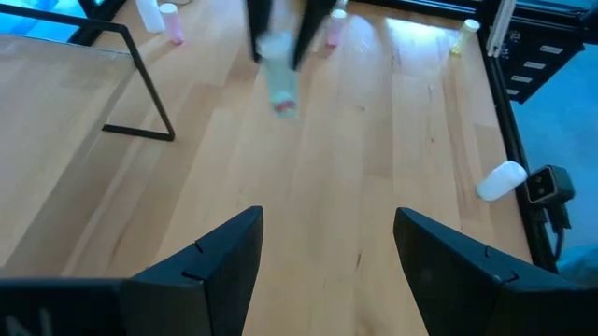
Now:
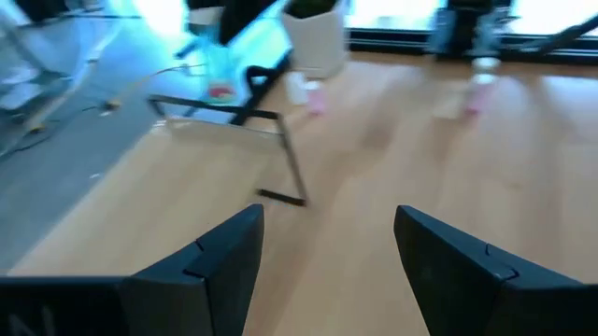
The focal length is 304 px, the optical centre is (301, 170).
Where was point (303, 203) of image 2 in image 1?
[169, 137]
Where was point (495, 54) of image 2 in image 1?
out of view
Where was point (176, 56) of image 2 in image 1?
out of view
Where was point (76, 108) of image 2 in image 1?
out of view
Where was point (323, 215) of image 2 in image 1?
[193, 148]
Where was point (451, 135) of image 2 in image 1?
[312, 67]
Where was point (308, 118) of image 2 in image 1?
[167, 47]
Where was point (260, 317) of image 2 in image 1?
[133, 259]
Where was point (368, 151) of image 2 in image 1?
[235, 83]
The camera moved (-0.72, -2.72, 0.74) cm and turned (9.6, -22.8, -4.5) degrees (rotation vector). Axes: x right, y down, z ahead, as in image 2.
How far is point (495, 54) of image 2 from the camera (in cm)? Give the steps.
Same point in image 1: out of view, so can't triangulate
Depth ~ 59.2 cm
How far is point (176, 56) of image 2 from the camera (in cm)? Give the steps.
Same point in image 1: out of view, so can't triangulate
Depth ~ 281.9 cm
